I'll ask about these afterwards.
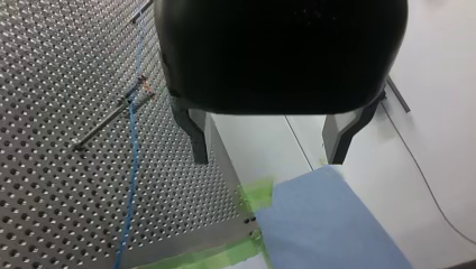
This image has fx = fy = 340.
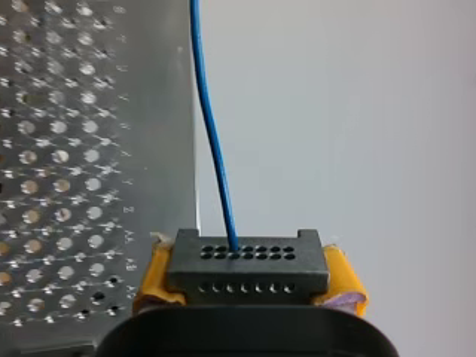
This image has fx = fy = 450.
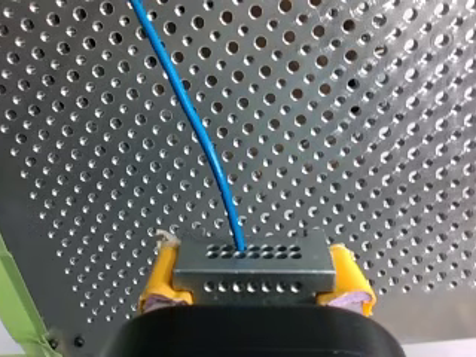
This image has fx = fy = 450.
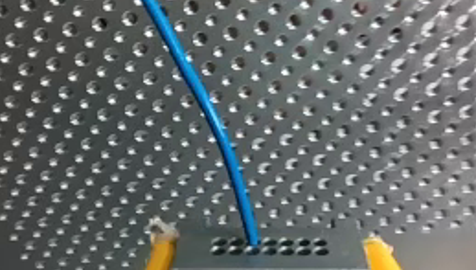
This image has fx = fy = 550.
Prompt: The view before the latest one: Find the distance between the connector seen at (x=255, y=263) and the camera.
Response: That's 11.4 centimeters.

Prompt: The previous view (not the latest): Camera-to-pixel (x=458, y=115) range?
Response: 32.3 centimeters or so.

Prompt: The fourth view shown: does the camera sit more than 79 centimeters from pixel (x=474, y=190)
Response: no

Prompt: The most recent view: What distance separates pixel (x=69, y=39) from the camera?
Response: Around 36.6 centimeters.

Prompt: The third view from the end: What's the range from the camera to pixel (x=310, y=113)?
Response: Close to 35.7 centimeters.

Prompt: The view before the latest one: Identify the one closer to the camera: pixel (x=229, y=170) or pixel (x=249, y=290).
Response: It looks like pixel (x=249, y=290) is nearer.

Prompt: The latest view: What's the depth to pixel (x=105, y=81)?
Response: Roughly 37.7 centimeters.

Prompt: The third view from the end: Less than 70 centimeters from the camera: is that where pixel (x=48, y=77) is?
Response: yes

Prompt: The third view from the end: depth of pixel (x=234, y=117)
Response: I'd say 34.1 centimeters.

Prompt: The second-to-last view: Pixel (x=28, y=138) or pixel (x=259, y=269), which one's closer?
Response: Pixel (x=259, y=269) is closer.

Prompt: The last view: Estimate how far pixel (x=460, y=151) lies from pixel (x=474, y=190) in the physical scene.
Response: About 3.5 centimeters.

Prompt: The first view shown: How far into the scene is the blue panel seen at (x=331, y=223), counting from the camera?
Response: That's 105.7 centimeters.

